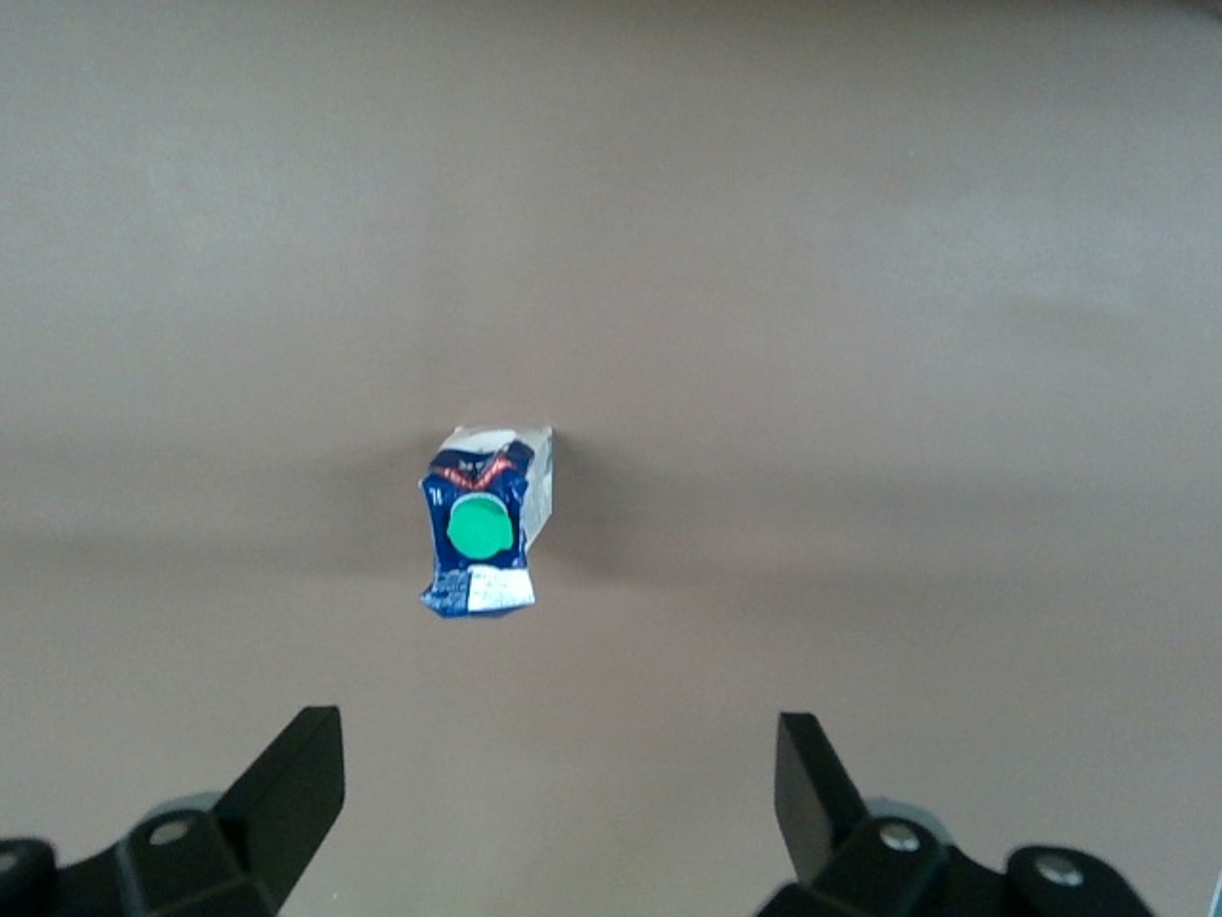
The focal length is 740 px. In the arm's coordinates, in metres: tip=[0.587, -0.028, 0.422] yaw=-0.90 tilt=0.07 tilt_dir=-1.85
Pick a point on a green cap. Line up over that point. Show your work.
Green cap: pixel (482, 530)
Spot straight below the gripper: (575, 447)
Gap right in the picture: about -0.049 m
Gap up in the picture: about -0.017 m
Picture right, in the arm's axes = (cos(yaw), sin(yaw)) = (cos(-0.90), sin(-0.90)) = (0.622, -0.783)
Picture up, in the arm's axes = (-sin(yaw), cos(yaw)) = (0.783, 0.622)
Move = gap right * picture right + gap up * picture up = -0.049 * (0.622, -0.783) + (-0.017) * (0.783, 0.622) = (-0.044, 0.028) m
New position = tip + move = (0.587, -0.028) + (-0.044, 0.028) = (0.543, 0.000) m
Length of the move = sqrt((-0.044)^2 + 0.028^2) = 0.052 m
Lined up to begin with (within 0.02 m)? 0.052 >= 0.02, so no
